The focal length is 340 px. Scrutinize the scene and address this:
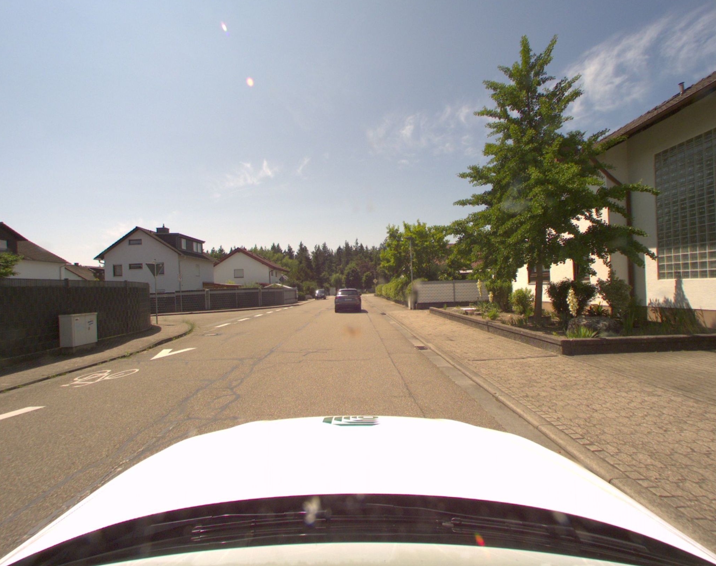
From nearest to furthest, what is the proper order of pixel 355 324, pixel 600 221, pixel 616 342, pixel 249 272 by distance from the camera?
pixel 616 342, pixel 600 221, pixel 355 324, pixel 249 272

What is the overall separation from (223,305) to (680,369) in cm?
3118

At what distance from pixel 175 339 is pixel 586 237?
13274 mm

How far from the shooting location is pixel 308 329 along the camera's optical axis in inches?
501

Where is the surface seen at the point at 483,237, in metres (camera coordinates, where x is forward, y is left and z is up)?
(10.84, -3.88, 1.39)

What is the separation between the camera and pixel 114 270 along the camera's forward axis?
34845 mm

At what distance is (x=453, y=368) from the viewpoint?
6.46 m

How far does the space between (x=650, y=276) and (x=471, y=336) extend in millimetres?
6808

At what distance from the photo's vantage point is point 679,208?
10618 mm

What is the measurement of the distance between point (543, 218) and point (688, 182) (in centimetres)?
492

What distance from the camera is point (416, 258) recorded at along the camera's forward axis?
2542 cm

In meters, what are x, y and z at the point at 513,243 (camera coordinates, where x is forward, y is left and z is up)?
(9.85, -4.38, 1.11)

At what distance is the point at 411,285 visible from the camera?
2346cm

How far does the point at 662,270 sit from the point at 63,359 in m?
17.5

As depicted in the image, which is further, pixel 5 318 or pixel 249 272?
pixel 249 272

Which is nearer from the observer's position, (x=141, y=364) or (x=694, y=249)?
(x=141, y=364)

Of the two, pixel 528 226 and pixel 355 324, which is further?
pixel 355 324

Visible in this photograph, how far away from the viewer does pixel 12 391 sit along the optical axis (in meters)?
5.65

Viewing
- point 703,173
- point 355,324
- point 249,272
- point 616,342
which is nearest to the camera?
point 616,342

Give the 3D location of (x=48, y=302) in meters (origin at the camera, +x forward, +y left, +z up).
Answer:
(8.53, 8.04, -0.50)

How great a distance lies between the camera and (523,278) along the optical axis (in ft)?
61.1

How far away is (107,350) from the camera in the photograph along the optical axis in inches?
366

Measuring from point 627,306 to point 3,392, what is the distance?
14728mm
